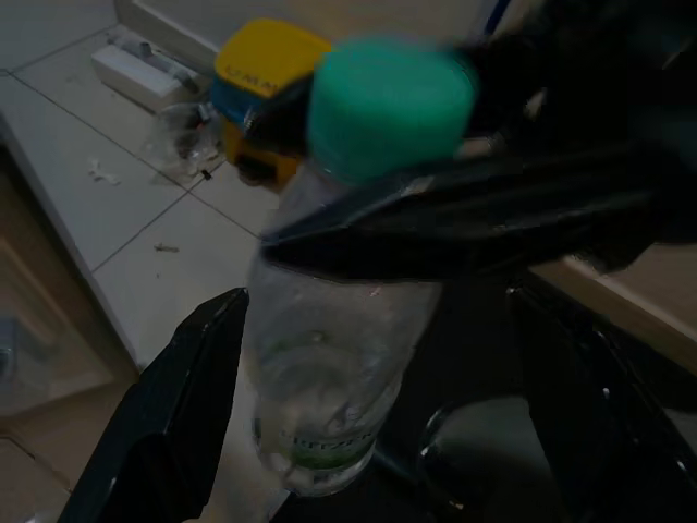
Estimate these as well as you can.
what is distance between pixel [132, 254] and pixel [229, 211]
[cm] It's about 23.1 cm.
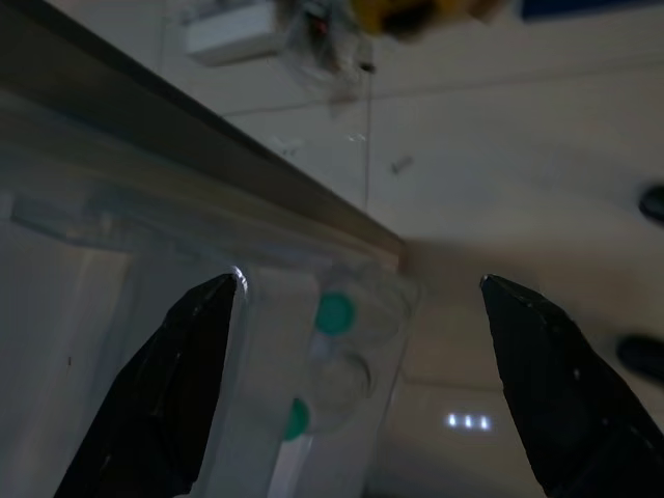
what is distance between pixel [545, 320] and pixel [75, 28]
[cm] It's about 13.6 cm.
